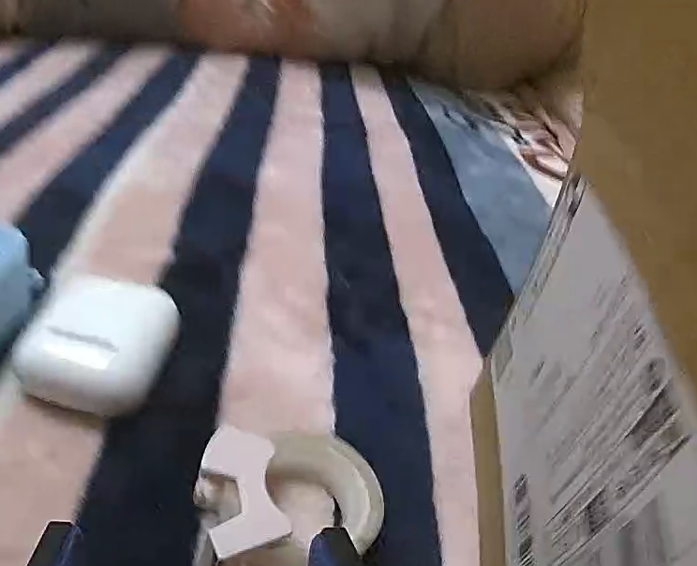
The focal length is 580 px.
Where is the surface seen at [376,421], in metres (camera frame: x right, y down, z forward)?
(0.010, 0.044, 0.182)

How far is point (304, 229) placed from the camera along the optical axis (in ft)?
0.886

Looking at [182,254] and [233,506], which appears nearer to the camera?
[233,506]

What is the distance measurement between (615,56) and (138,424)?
0.525 feet

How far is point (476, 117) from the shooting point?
53.0cm

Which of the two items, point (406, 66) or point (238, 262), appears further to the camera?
point (406, 66)

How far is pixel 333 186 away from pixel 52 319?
192 mm

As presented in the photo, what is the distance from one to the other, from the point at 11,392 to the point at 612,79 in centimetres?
18.5

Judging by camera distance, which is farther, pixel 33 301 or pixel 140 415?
pixel 33 301

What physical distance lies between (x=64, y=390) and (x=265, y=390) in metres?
0.063

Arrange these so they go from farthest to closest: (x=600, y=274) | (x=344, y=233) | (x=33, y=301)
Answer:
(x=344, y=233) > (x=33, y=301) > (x=600, y=274)

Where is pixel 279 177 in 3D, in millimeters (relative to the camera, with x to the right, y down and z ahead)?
(-36, -58, 312)

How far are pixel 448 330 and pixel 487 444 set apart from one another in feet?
0.224

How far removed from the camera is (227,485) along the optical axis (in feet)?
0.434

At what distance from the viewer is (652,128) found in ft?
0.334

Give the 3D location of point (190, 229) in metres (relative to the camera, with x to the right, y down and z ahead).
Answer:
(-0.068, -0.024, 0.246)

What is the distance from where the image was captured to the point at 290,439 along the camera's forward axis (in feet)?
0.508

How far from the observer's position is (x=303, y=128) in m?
0.389

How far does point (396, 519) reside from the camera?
0.505ft

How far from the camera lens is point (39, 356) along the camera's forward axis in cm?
14.8

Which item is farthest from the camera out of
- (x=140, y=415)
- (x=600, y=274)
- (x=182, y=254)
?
(x=182, y=254)

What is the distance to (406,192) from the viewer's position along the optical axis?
339mm

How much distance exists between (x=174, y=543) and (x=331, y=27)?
50.4cm
